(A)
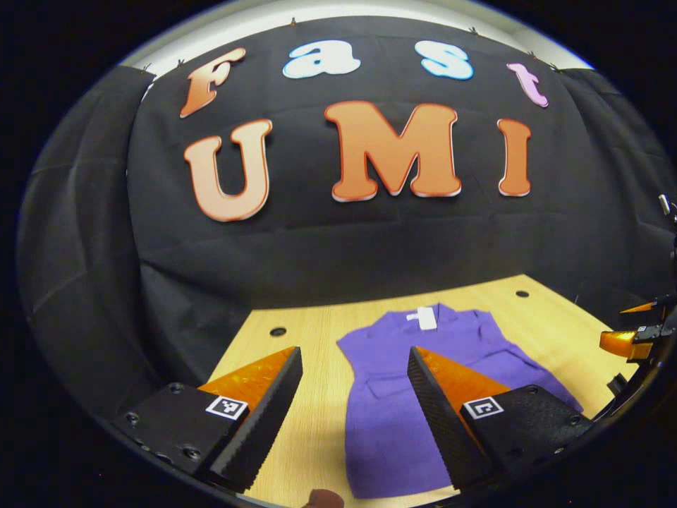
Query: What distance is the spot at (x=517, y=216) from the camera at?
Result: roughly 63.7 cm
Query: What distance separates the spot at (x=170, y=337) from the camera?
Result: roughly 72.4 cm
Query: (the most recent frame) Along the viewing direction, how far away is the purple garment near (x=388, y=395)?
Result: roughly 37.2 cm
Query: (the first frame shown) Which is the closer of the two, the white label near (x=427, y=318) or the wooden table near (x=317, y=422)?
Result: the wooden table
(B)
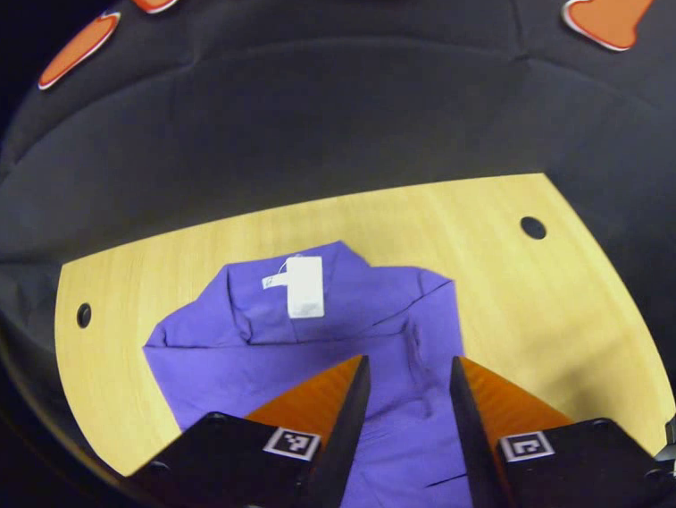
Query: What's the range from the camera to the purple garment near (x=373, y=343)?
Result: roughly 34.5 cm
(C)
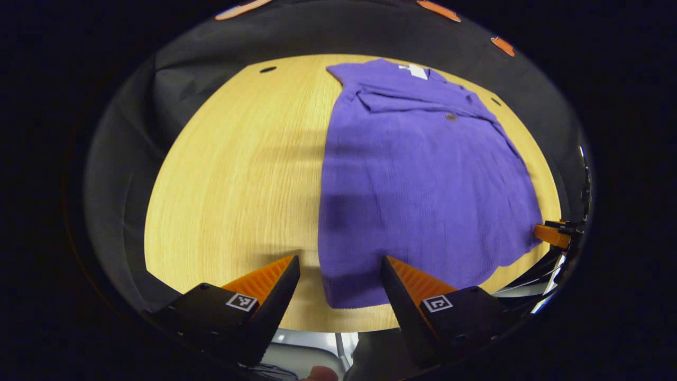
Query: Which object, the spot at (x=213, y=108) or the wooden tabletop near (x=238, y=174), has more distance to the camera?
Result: the spot at (x=213, y=108)
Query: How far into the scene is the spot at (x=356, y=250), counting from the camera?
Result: roughly 15.9 cm
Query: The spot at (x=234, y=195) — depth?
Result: roughly 19.1 cm
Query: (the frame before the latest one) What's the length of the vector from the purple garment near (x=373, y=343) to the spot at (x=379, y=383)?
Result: roughly 5.8 cm
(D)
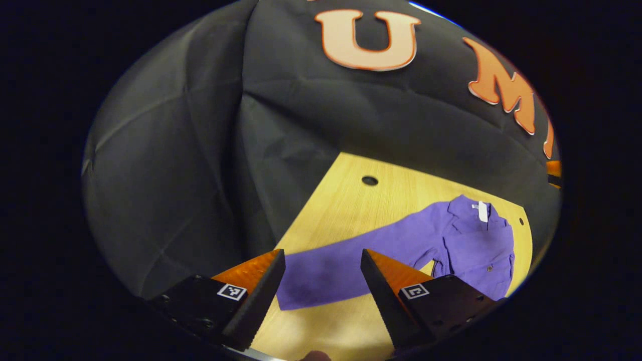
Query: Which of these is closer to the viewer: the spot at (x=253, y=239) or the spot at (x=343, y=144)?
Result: the spot at (x=343, y=144)
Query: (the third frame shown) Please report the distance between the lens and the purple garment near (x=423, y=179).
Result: roughly 18.9 cm
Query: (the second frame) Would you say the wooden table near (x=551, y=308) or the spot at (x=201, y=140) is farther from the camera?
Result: the wooden table near (x=551, y=308)
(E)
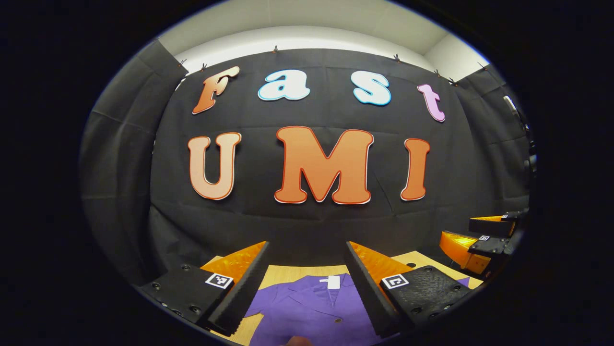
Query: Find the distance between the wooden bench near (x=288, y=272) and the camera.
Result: roughly 59.9 cm
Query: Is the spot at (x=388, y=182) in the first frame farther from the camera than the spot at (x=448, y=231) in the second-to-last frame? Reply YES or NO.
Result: YES
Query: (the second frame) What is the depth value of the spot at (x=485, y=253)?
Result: roughly 40.8 cm
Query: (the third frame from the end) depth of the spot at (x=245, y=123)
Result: roughly 24.5 cm
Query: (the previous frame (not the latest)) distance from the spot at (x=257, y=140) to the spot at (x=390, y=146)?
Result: roughly 56.2 cm
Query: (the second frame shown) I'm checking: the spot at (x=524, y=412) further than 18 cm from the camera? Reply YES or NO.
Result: NO
